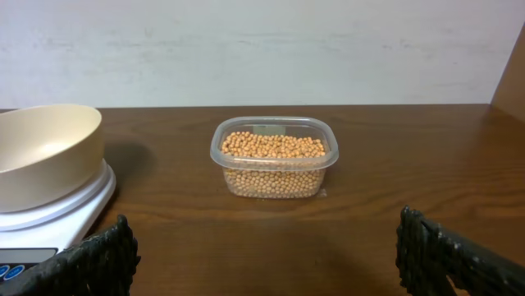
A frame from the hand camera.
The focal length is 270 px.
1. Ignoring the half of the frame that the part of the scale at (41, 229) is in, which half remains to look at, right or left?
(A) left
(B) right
B
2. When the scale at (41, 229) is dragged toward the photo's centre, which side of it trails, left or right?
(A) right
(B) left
B
